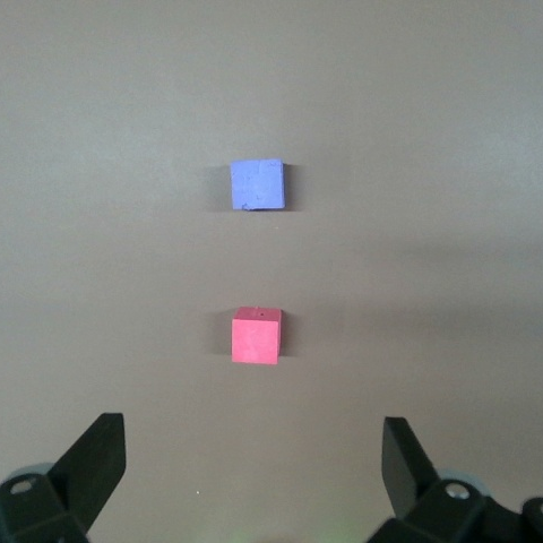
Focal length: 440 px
Looking down the gripper's axis, the fingertips are behind the pinkish-red cube @ (255, 335) by 15.8in.
Ignoring sideways offset, the purple-blue cube @ (257, 184) is ahead of the fingertips along the approach axis by 15.0in.
